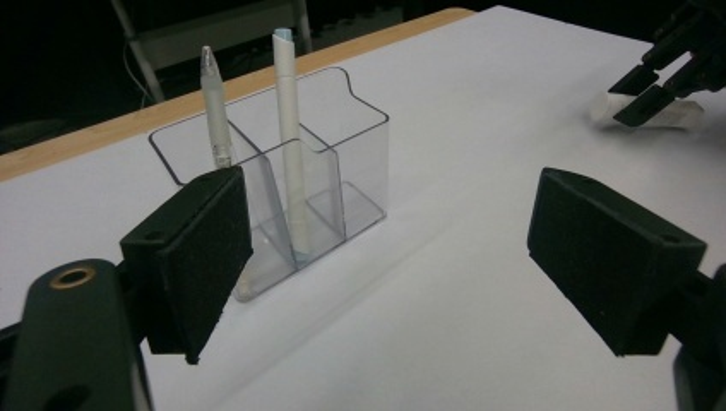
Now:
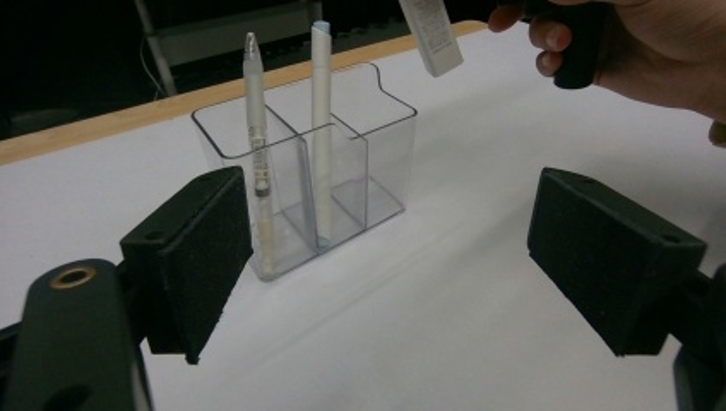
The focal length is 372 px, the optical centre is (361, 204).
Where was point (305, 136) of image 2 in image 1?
[272, 152]
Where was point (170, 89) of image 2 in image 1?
[157, 94]
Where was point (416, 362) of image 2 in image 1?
[400, 380]
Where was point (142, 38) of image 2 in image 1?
[125, 43]
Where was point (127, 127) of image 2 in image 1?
[103, 142]
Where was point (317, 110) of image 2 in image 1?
[284, 122]
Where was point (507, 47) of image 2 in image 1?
[492, 34]
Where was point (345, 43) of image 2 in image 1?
[332, 36]
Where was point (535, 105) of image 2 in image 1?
[520, 94]
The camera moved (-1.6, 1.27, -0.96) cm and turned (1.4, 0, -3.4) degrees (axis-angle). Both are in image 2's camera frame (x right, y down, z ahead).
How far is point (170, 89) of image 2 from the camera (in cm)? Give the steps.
Same point in image 1: (157, 94)
Lens distortion: small
Without the rotation = (157, 94) rotated by (-1.4, 0, 3.4) degrees = (165, 92)
Shift in x = 165 - 170 = -5 px, too small to triangulate
Depth ≈ 161.4 cm
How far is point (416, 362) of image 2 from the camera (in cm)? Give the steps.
Same point in image 1: (400, 380)
Lens distortion: small
Without the rotation = (400, 380) rotated by (-1.4, 0, 3.4) degrees = (390, 393)
Shift in y = 393 - 362 = 31 px
Pixels from centre = 393 - 204 = 189 px
Depth = (focal length * move down - pixels from centre * move ahead) / shift = (372 * 1.27 - 189 * (-0.96)) / 31 = (472.44 - (-181.44)) / 31 = 653.88 / 31 = 21.1 cm
